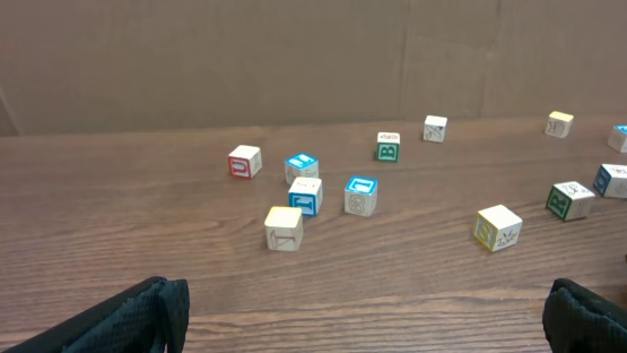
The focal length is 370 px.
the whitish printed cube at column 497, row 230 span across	4.7 centimetres
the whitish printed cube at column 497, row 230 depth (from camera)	33.9 centimetres
